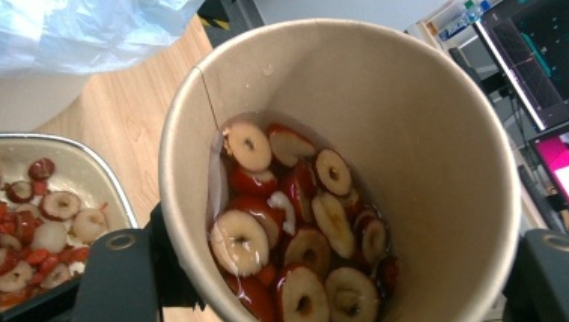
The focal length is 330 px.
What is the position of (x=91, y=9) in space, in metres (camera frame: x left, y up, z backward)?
(0.096, 0.075, -0.161)

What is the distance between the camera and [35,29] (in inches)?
5.69

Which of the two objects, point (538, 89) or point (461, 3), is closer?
point (461, 3)

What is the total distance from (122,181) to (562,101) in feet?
5.351

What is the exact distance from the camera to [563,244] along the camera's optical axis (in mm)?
63

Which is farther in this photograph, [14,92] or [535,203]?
[535,203]

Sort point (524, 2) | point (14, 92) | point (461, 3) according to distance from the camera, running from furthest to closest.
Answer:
1. point (524, 2)
2. point (461, 3)
3. point (14, 92)

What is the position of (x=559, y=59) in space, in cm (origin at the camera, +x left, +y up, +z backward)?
(-110.6, 40.9, -128.2)

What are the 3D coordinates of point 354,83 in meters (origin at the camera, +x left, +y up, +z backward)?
(-0.024, 0.027, -0.113)

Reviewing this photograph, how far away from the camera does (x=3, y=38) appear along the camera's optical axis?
0.137 meters

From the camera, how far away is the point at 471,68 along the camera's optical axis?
151.8cm

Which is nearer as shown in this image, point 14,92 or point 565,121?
point 14,92

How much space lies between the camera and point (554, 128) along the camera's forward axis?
4.277 ft

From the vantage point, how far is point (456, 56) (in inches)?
56.18

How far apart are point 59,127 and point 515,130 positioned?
5.685 ft

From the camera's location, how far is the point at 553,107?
1.316 metres

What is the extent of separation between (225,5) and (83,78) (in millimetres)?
1551

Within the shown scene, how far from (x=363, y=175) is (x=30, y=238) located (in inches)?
7.32

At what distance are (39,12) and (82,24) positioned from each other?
0.72 inches

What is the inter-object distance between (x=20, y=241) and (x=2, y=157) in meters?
0.052

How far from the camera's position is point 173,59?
47.8 cm

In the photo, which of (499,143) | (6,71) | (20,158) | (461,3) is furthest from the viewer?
(461,3)

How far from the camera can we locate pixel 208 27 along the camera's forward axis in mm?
1492
